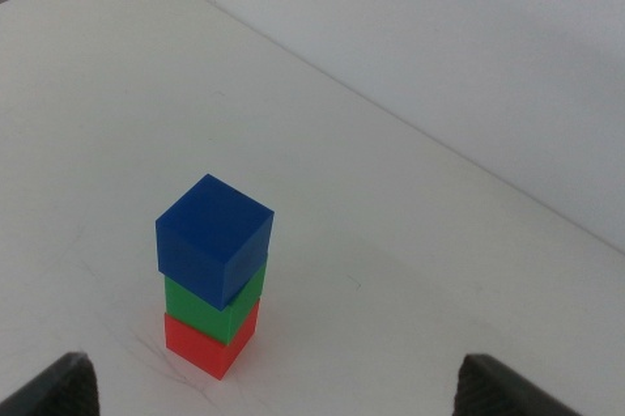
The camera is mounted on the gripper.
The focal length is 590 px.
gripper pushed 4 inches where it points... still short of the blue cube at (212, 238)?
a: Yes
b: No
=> a
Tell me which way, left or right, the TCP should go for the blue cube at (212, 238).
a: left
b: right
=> a
